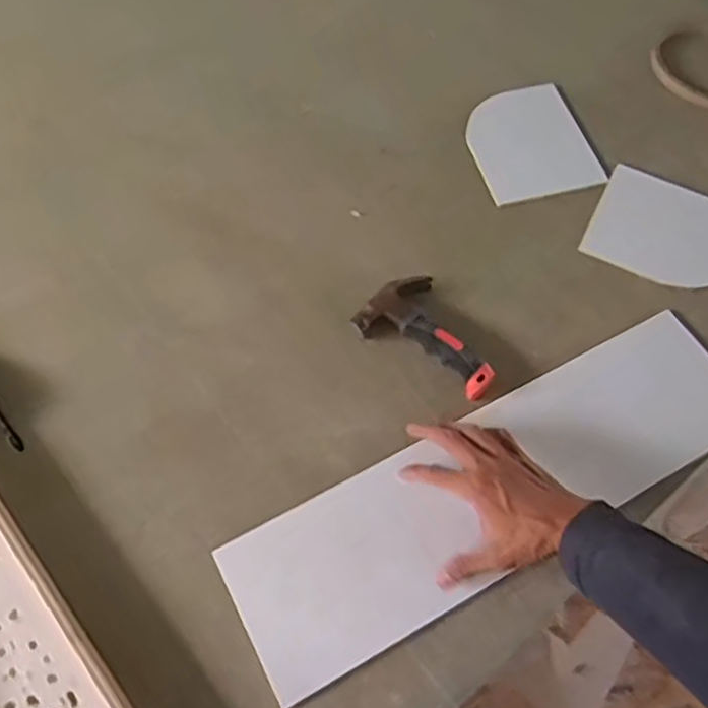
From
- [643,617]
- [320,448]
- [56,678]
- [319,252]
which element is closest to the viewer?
[643,617]

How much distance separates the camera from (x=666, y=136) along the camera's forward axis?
3.101ft

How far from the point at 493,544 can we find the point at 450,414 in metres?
0.163

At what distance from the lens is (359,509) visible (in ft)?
2.224

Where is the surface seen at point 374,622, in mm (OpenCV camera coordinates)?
(18, 239, 639)

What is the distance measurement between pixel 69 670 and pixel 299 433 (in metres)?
0.287

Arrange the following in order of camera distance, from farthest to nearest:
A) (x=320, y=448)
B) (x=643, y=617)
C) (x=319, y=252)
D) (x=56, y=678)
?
(x=319, y=252) → (x=320, y=448) → (x=56, y=678) → (x=643, y=617)

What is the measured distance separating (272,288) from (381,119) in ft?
0.949

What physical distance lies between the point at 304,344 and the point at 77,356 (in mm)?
239

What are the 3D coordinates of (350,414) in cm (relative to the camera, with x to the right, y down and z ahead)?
(-0.3, 6.2, 73.1)

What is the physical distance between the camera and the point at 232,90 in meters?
0.961

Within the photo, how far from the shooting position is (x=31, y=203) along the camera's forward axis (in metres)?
0.830

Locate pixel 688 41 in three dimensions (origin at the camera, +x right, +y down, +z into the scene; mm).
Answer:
(468, -438, 985)

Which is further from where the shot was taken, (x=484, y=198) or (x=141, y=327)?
(x=484, y=198)

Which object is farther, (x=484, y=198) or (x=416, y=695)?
(x=484, y=198)

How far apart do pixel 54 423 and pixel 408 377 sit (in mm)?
363

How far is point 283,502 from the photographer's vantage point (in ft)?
2.246

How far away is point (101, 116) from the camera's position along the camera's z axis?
0.902 m

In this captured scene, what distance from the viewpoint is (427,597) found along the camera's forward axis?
0.645 m

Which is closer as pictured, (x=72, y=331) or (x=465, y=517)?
(x=465, y=517)

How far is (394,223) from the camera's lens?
0.846m

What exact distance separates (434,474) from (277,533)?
0.513 feet

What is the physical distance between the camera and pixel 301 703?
1.991ft
